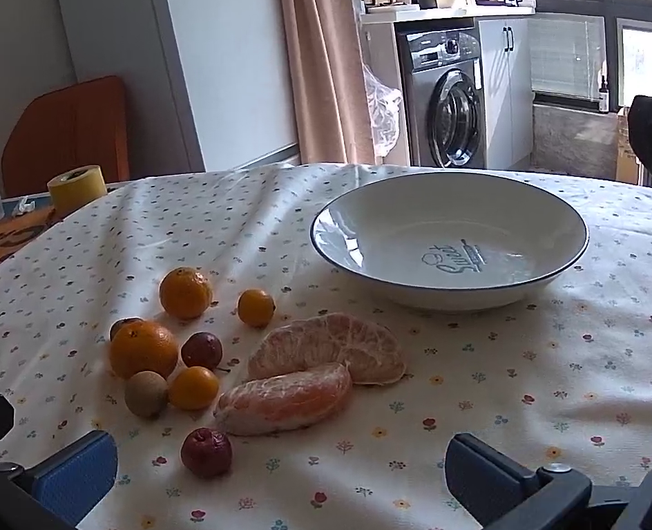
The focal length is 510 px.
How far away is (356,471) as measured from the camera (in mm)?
227

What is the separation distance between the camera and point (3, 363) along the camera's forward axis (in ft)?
1.10

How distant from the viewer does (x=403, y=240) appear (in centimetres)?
42.1

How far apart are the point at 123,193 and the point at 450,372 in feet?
1.74

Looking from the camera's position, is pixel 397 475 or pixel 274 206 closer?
pixel 397 475

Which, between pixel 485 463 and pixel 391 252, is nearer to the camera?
pixel 485 463

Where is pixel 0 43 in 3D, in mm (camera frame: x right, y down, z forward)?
(-895, -656, 1147)

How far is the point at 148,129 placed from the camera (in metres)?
1.21

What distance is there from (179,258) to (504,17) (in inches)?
91.64

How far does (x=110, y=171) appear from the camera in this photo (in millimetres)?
1138

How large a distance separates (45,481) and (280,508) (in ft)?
0.48

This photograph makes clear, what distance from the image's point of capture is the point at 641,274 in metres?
0.34

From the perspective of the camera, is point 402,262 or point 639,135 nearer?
point 402,262

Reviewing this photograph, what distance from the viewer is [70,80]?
1345mm

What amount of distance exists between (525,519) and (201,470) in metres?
0.19

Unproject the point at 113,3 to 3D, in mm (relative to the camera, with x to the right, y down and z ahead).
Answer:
(-509, -667, 1092)

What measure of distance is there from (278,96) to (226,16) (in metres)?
0.26

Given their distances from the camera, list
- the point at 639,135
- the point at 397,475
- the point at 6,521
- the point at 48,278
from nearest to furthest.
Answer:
the point at 6,521, the point at 397,475, the point at 48,278, the point at 639,135

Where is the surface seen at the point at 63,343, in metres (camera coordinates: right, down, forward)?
(-0.199, 0.057, 0.354)

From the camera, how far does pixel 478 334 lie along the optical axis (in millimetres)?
306

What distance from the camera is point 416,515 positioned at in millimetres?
198

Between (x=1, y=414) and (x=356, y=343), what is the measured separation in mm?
191

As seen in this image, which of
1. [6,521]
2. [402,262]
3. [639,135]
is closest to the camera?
[6,521]
